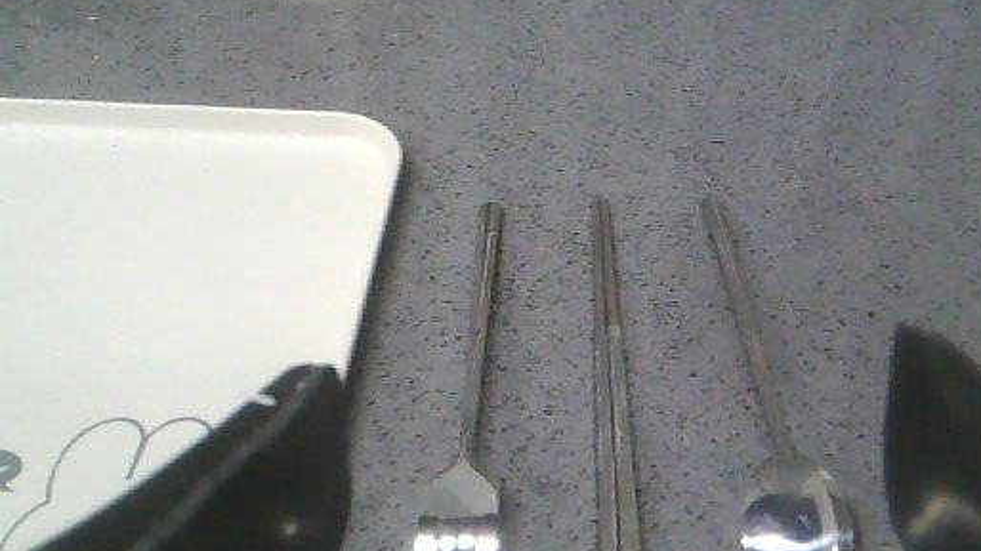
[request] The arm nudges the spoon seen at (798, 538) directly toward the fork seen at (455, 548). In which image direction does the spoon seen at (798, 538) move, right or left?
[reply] Left.
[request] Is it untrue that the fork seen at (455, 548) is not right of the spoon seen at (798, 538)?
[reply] No.
